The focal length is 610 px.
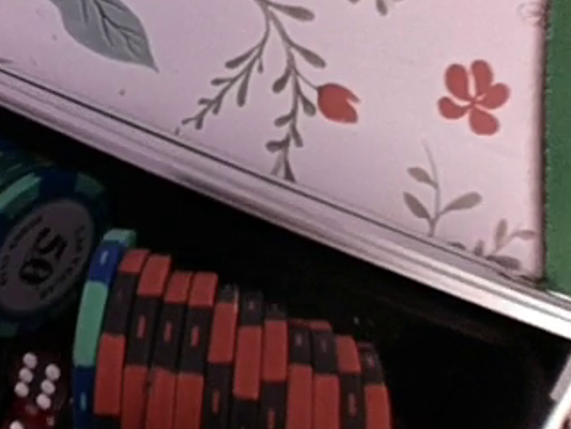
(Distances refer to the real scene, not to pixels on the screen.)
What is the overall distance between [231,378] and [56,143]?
0.211 ft

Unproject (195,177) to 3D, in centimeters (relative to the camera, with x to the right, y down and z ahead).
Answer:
(-1.6, -0.6, 10.5)

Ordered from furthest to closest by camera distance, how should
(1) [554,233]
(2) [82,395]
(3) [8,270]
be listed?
1. (1) [554,233]
2. (3) [8,270]
3. (2) [82,395]

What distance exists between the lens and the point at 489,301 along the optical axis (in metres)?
0.105

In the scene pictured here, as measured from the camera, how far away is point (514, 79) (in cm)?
13.0

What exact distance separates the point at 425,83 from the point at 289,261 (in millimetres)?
50

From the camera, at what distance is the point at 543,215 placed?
13.5 centimetres

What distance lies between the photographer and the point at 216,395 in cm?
7.3

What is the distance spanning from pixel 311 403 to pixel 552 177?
0.284 ft

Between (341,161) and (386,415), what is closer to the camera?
(386,415)

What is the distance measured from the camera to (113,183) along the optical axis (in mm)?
123

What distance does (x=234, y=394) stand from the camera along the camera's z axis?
0.073 meters

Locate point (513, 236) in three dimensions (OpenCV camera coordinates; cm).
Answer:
(5.3, 0.6, 13.6)

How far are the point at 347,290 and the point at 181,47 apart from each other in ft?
0.215

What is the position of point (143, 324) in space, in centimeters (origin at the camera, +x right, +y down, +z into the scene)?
(-1.8, 1.4, 7.6)

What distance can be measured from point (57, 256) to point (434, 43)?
0.307 ft

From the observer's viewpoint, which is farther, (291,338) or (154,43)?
(154,43)

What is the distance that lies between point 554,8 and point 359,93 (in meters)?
0.050

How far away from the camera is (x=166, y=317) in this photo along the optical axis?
0.078 meters

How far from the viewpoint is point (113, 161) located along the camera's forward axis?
118 mm

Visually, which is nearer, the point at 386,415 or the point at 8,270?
the point at 386,415

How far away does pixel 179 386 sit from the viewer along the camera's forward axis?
0.072 m

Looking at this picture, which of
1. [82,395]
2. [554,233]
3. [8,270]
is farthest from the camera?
[554,233]
